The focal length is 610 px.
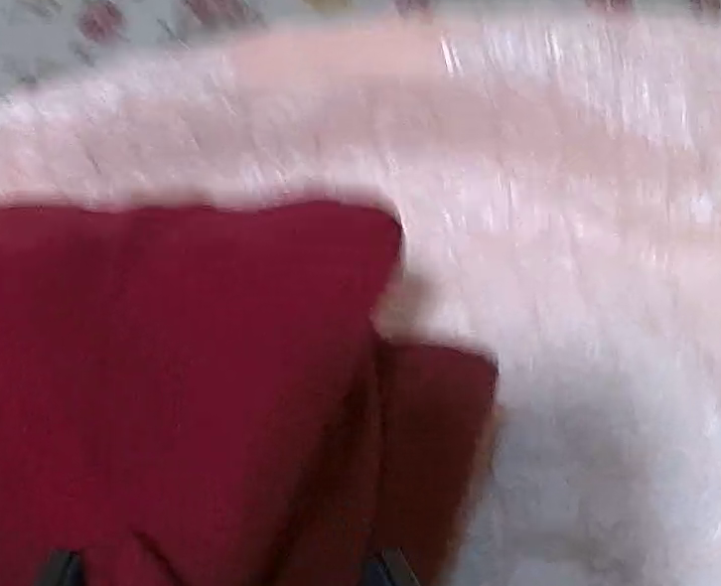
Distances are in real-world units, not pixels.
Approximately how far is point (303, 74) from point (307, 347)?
160 millimetres

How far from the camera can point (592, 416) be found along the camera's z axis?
0.192m

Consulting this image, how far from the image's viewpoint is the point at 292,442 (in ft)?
0.407

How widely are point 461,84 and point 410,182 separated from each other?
5.0 centimetres

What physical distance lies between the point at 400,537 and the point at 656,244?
7.36 inches

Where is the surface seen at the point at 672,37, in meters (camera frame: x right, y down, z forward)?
(0.150, -0.122, 0.242)

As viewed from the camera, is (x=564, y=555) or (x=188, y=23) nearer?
(x=564, y=555)

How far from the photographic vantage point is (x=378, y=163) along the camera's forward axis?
0.892 ft

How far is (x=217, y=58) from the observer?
261mm

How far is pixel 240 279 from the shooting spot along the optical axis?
156 mm

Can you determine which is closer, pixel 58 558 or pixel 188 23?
pixel 58 558

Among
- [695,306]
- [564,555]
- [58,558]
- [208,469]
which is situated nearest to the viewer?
[58,558]

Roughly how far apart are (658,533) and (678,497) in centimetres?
1.7

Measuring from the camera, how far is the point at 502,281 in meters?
0.244

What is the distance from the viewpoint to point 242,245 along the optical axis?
0.167 metres

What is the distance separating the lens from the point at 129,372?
0.139 meters

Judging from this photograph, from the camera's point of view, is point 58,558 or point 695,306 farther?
point 695,306

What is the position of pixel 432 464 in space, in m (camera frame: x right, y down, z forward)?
(0.020, 0.045, 0.160)

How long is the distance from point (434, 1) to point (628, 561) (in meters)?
0.246

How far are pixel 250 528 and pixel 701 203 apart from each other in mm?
250

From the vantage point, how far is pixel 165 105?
0.866 ft

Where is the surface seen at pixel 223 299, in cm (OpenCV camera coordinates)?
(-3.4, 0.1, 15.1)

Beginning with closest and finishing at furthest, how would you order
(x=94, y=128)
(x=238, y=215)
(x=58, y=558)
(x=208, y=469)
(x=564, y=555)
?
(x=58, y=558) < (x=208, y=469) < (x=564, y=555) < (x=238, y=215) < (x=94, y=128)
